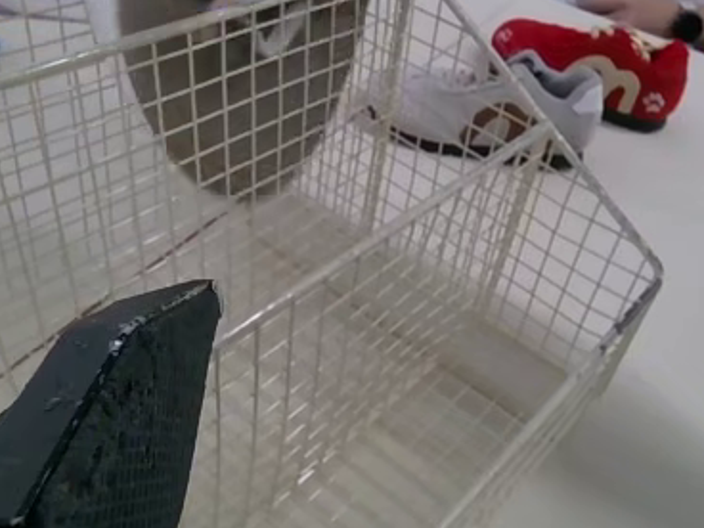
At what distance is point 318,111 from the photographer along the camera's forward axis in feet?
0.982

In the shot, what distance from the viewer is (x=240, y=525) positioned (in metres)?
0.306

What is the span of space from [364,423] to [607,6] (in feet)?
2.745

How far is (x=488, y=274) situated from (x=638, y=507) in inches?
4.99

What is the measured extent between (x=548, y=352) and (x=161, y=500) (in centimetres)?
33.3

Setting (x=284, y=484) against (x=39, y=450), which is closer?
(x=39, y=450)

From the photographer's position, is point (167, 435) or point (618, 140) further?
point (618, 140)

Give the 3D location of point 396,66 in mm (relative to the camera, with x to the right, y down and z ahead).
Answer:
(19, -82, 310)

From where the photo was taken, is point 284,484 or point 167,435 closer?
point 167,435

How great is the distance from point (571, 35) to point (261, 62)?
0.413 metres

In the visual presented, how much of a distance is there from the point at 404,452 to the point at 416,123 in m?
0.252

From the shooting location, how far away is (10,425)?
66 millimetres

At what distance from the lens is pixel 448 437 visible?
0.347 meters

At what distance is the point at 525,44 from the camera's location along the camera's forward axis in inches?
24.01

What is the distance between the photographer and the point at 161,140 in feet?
0.855

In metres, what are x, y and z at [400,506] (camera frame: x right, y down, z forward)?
(0.021, 0.102, 0.319)

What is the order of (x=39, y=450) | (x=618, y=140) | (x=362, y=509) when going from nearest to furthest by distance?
(x=39, y=450), (x=362, y=509), (x=618, y=140)

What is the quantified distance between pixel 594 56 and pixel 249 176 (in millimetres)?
384

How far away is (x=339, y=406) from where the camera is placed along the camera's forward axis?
0.354 m

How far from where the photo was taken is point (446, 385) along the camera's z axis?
0.369 meters

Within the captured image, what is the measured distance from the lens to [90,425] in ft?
0.217

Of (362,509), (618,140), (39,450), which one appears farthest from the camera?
(618,140)

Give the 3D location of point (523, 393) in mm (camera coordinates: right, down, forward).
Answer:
(85, 64, 370)
